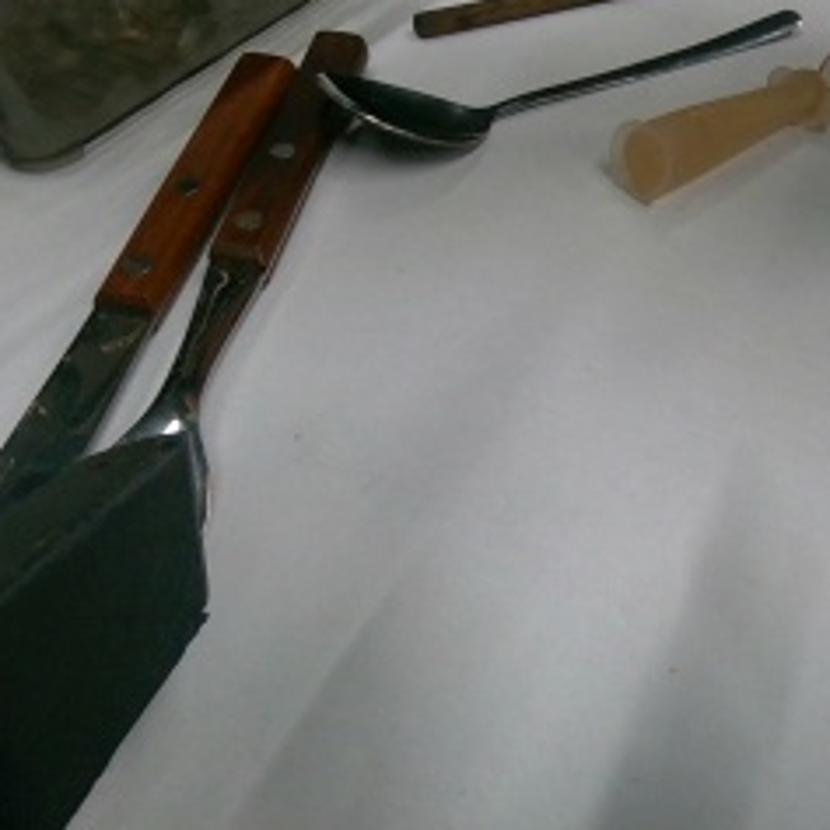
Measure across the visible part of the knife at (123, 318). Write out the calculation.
Real size ≈ 1.3 cm
Endpoints: (96, 302), (150, 335)
Apparent size = √((150 - 96)² + (335 - 302)²) = 63 px
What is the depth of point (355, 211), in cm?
19.0
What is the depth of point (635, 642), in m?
0.131
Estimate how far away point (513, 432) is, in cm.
15.5
